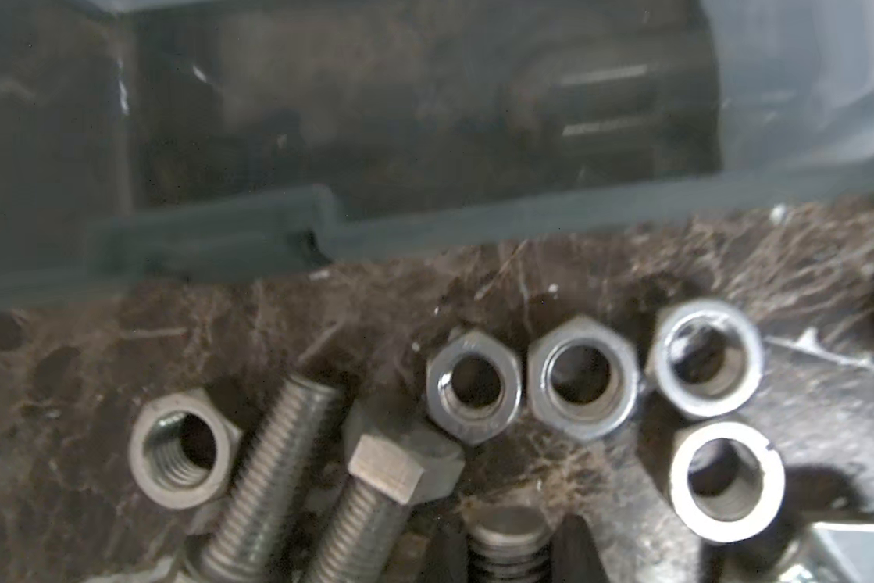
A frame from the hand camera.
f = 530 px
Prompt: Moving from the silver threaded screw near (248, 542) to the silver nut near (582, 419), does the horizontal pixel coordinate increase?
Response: yes

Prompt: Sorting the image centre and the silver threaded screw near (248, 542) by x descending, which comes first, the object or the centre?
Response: the centre

